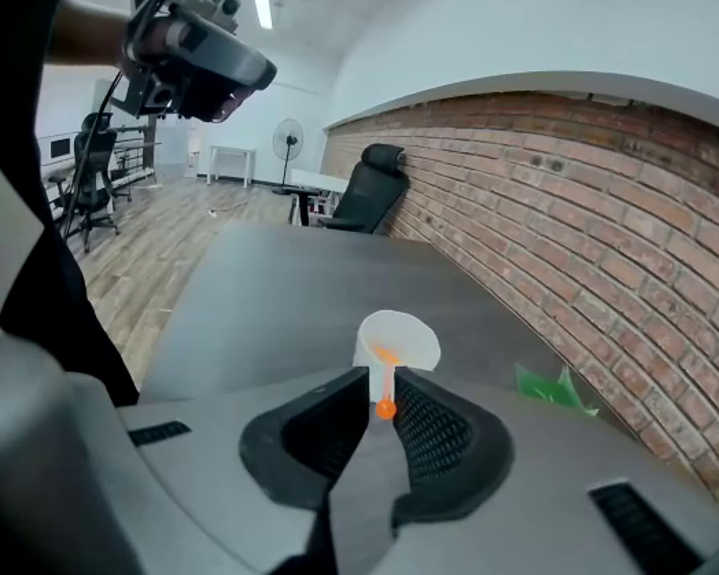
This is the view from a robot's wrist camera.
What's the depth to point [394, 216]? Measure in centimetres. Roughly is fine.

113 cm.

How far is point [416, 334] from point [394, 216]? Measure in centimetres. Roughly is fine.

99 cm.

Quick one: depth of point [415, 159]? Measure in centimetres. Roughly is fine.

93 cm.

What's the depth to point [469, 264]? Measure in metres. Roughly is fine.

0.67 m.

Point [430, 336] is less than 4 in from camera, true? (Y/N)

N.

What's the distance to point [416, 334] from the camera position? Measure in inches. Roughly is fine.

10 in.

